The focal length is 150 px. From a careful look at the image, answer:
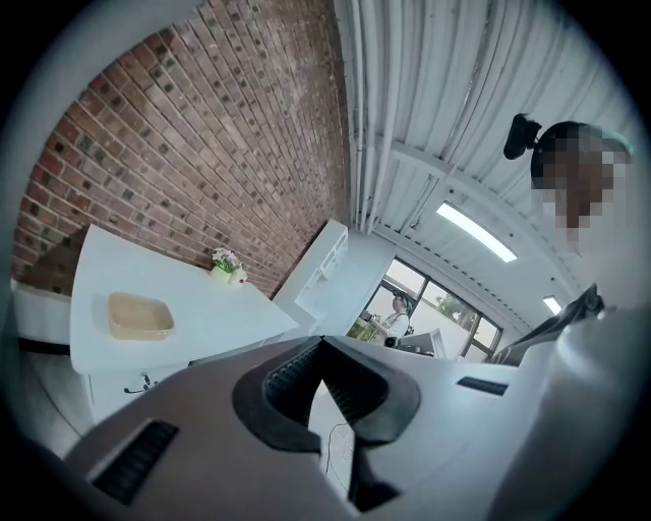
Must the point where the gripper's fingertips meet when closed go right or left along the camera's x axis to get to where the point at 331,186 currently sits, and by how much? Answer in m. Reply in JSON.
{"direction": "right", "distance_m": 0.081}

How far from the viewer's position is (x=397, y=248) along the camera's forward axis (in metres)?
2.798

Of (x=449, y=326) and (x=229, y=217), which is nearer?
(x=229, y=217)

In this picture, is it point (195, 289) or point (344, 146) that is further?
point (344, 146)

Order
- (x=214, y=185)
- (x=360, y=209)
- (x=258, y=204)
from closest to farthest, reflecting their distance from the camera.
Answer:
(x=214, y=185) < (x=258, y=204) < (x=360, y=209)

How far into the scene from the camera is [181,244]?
61.4 centimetres

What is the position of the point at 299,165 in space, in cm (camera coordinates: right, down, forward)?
(-17.7, -71.9, 104.0)

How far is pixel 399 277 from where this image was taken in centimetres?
281.2

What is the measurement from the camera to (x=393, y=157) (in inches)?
56.75

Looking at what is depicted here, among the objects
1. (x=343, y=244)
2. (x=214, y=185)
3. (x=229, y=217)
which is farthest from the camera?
(x=343, y=244)

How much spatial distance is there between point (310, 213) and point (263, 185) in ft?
2.314

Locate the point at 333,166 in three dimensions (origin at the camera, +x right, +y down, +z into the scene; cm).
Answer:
(10.2, -95.9, 141.2)

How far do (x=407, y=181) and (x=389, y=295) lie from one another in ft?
6.517

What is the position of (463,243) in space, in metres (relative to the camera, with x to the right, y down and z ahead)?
(2.226, -0.268, 1.927)

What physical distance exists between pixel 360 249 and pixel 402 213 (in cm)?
98.8

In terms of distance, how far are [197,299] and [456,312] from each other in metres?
3.987

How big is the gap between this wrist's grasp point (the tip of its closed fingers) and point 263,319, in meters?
0.818

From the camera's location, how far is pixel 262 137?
26.77 inches

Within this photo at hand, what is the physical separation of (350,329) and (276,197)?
7.675 feet

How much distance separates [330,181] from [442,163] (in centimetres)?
123.6

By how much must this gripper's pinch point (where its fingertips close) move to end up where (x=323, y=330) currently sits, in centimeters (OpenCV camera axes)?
(0.8, 113.0, 235.5)

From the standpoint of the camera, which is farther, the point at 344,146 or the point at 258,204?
the point at 344,146

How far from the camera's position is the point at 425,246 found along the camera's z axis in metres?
2.652

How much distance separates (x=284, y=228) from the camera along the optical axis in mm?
1312

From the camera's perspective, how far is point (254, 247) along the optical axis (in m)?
1.120

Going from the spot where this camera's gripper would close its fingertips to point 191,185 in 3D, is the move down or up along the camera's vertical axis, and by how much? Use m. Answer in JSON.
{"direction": "up", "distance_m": 0.393}

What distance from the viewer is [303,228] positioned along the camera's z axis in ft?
5.207
